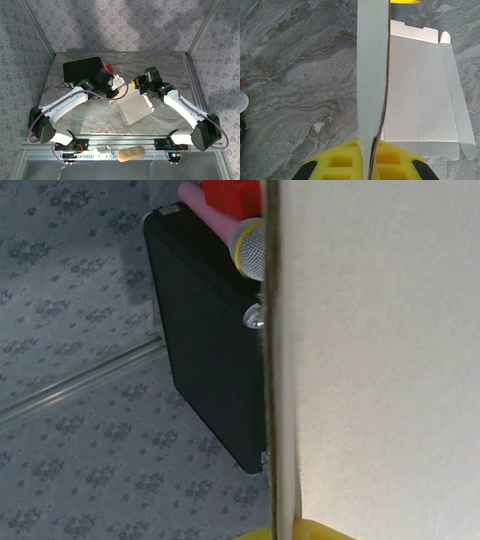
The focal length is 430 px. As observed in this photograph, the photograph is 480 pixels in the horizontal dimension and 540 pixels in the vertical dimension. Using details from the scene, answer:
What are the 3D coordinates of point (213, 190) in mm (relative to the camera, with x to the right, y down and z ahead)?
(-23, -150, 389)

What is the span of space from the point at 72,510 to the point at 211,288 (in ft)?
1.730

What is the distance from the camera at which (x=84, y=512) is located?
2.394ft

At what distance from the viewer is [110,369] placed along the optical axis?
2.822 feet

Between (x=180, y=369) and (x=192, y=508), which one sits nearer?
(x=180, y=369)

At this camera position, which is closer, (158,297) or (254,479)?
(158,297)

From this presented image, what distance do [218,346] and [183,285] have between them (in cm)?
7.2

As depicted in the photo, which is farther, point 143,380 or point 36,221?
point 143,380

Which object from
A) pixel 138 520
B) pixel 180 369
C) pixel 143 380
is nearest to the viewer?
pixel 180 369

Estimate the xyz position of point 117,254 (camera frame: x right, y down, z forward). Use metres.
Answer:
(-0.182, -0.157, 0.664)

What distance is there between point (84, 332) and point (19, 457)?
248 millimetres

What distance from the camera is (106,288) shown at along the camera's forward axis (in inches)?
27.93

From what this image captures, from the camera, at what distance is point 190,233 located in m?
0.436

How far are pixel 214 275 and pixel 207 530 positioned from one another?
0.503m

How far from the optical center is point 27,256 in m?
0.581

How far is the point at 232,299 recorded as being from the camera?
378 millimetres

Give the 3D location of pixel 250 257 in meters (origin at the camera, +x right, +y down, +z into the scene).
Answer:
(0.009, -0.084, 0.358)

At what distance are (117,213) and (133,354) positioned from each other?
33.3 cm

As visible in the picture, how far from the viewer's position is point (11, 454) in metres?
0.769

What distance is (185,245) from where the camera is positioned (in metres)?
0.427

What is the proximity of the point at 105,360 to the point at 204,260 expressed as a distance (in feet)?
1.673

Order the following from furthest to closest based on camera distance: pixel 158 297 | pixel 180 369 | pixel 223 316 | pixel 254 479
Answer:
pixel 254 479
pixel 180 369
pixel 158 297
pixel 223 316

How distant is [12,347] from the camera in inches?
27.25
